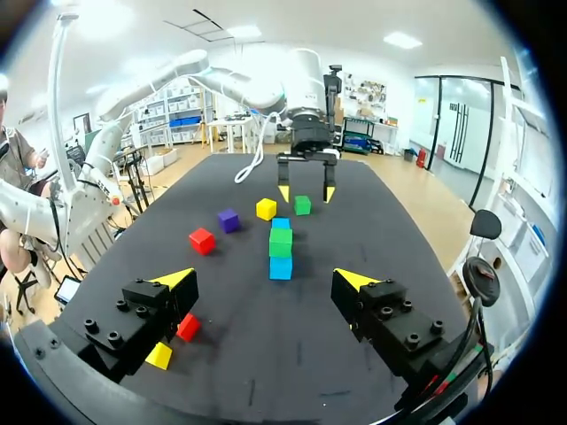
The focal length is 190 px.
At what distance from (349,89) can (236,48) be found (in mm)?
2824

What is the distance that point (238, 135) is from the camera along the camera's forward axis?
3.839m

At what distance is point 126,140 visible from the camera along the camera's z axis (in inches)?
82.24

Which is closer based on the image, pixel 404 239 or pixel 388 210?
pixel 404 239

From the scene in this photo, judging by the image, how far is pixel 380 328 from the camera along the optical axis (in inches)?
1.95

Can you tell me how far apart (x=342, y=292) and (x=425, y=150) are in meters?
5.248

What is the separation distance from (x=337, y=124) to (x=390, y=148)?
162.2 cm

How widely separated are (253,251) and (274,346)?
0.163 meters

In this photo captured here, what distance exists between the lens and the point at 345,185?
1.725 feet

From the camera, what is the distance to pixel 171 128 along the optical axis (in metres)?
4.146

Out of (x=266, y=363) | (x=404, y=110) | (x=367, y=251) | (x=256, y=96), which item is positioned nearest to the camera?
(x=266, y=363)

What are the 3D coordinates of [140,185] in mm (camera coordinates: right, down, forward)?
(-1085, -171, 1278)

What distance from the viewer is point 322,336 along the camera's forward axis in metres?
0.177

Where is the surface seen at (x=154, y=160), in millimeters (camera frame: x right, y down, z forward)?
(-1916, -747, 2593)

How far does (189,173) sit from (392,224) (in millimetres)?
627

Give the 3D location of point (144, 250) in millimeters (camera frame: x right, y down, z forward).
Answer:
(-238, 83, 289)

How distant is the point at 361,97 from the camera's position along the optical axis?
3545mm

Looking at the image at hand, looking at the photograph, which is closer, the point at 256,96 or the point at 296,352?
the point at 296,352

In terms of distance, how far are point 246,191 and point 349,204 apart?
26.4 cm

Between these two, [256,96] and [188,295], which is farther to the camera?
[256,96]

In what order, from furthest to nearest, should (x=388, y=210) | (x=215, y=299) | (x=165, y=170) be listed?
1. (x=165, y=170)
2. (x=388, y=210)
3. (x=215, y=299)

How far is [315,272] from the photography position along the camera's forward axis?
267mm

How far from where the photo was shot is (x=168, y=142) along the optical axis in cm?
402.5
